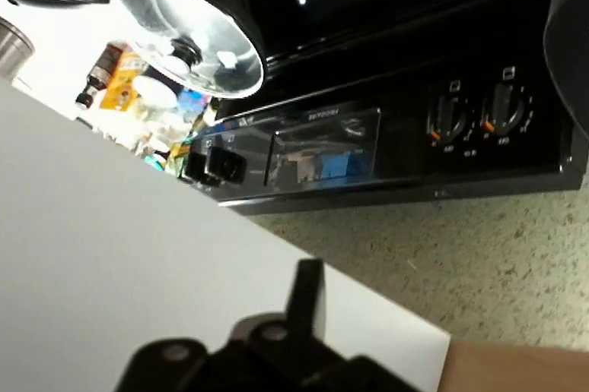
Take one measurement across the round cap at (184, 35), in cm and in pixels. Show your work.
True size ≈ 24.3 cm
Edges: (121, 17), (263, 58)
Size in pixels = √((263 − 121)² + (58 − 17)²) = 148 px
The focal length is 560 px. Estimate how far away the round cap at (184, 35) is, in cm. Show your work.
Distance from the camera = focal length × true size ÷ size in pixels = 560 × 24.3 ÷ 148 = 91.9 cm
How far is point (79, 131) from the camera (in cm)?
21.0
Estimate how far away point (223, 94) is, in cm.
102.4
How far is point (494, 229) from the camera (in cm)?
76.2
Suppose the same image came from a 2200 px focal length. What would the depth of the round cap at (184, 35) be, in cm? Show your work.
Distance from the camera = focal length × true size ÷ size in pixels = 2200 × 24.3 ÷ 148 = 361.2 cm
